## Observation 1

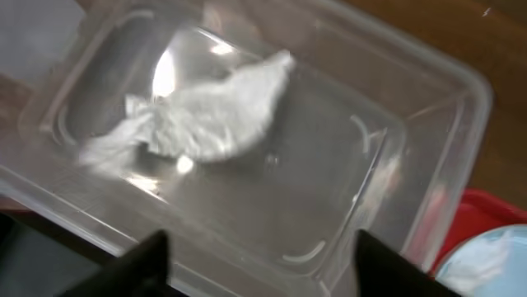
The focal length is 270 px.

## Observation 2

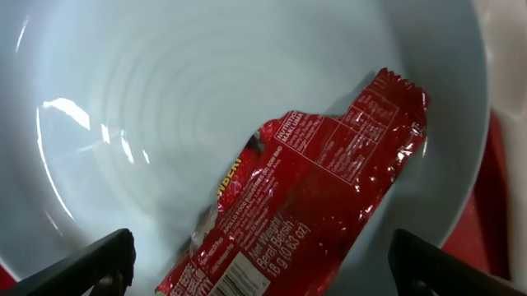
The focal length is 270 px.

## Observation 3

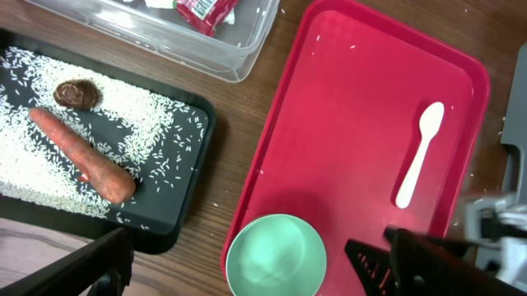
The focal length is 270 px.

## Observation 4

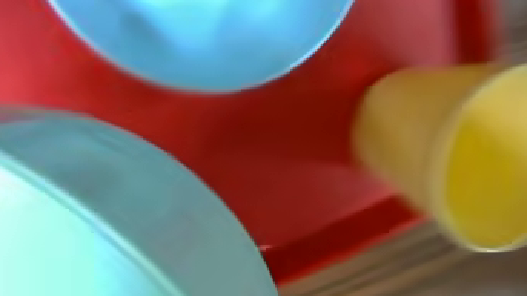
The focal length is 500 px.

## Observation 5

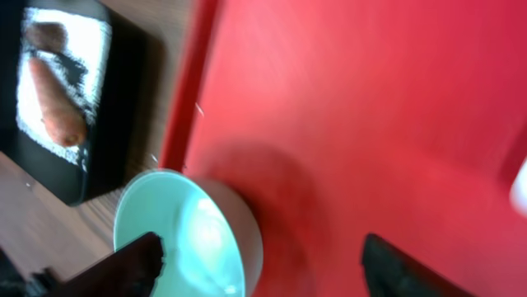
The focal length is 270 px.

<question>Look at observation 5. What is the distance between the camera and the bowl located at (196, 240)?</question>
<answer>Roughly 0.220 meters.</answer>
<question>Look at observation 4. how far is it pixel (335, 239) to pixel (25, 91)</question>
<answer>That's roughly 0.158 meters.</answer>
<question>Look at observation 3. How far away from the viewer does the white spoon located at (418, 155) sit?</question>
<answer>0.377 meters or so.</answer>
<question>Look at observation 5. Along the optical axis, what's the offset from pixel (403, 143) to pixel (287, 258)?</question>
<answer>Pixel (287, 258) sits 0.039 meters further back.</answer>
